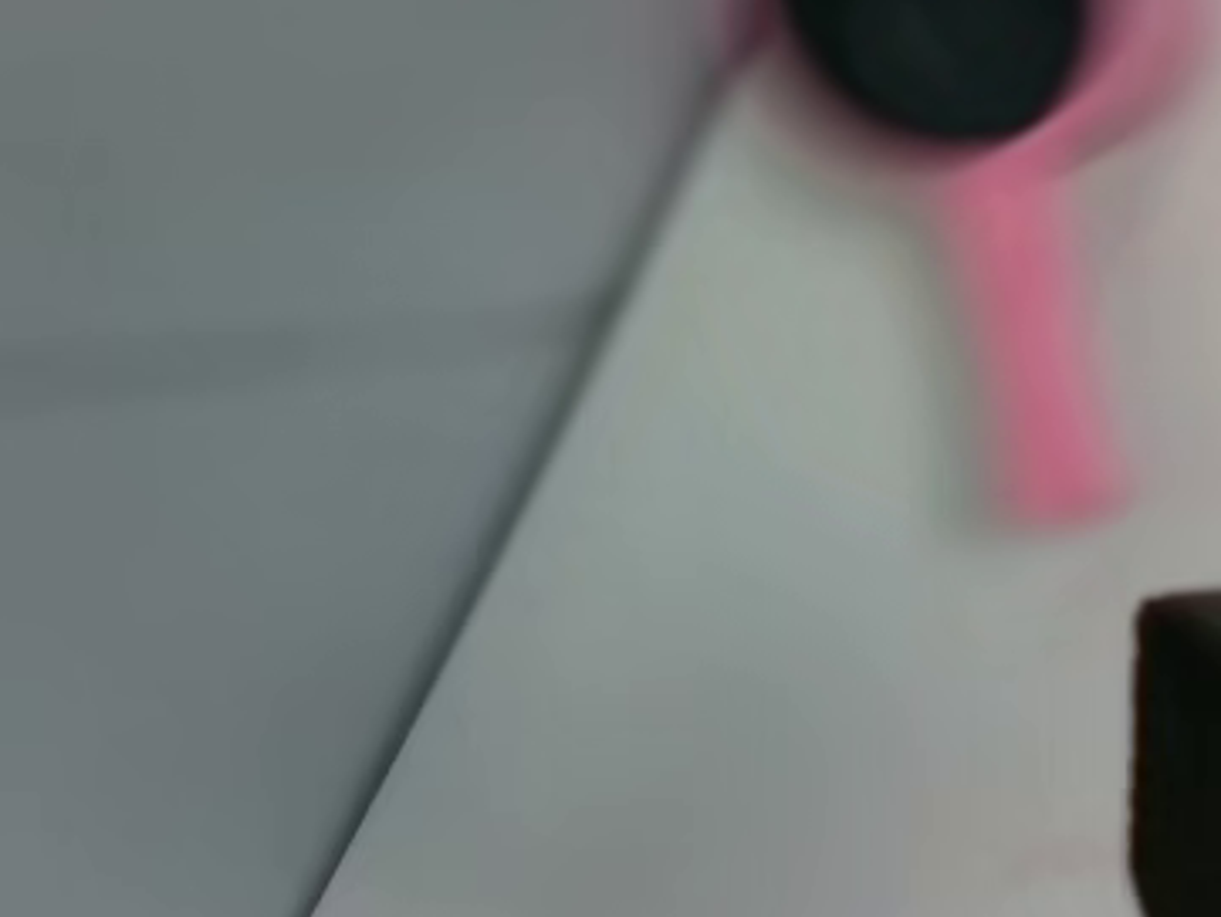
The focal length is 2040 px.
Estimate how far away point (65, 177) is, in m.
0.404
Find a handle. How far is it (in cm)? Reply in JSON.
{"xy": [1060, 472], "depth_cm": 45.3}
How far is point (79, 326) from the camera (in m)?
0.429
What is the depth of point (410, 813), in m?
0.595
